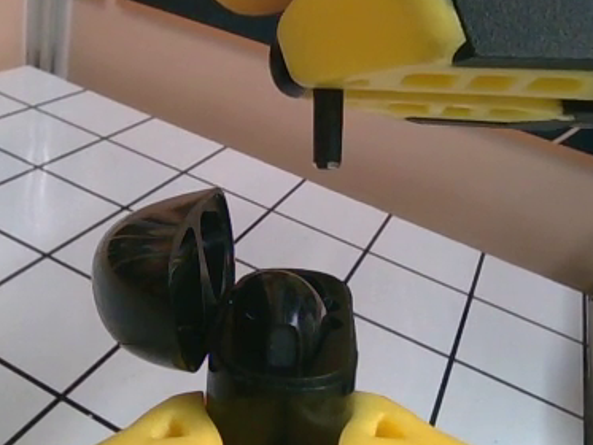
farther from camera: the spot at pixel 469,248 or the black case near 277,412?
spot at pixel 469,248
Tell me which of the spot at pixel 539,399 and the spot at pixel 385,442 sits nearer to the lens.
spot at pixel 385,442
So which is further, the spot at pixel 582,148 or the spot at pixel 434,35?
spot at pixel 582,148
